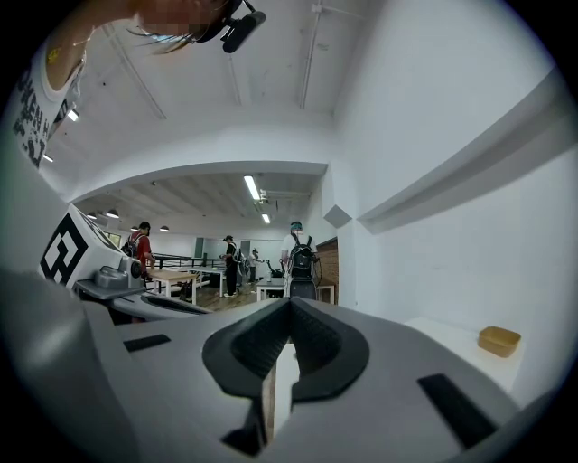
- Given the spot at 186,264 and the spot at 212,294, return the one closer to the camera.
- the spot at 212,294
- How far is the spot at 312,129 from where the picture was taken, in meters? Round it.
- 1.5 metres
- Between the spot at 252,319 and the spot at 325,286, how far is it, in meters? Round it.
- 2.3 metres
